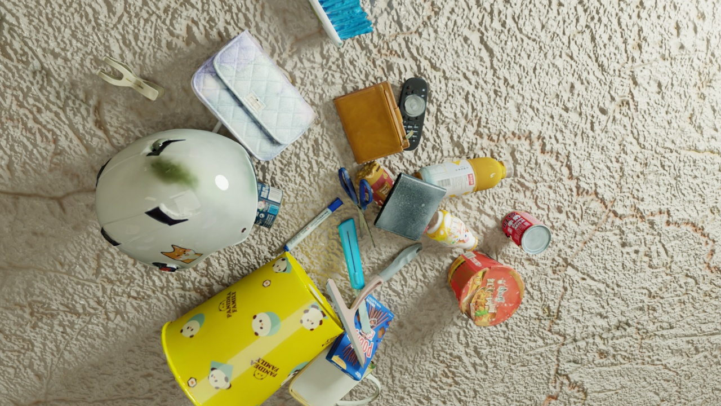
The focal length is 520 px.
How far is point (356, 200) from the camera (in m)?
0.964
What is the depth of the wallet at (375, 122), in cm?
93.8
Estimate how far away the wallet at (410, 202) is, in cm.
96.2
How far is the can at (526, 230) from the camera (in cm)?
105.9
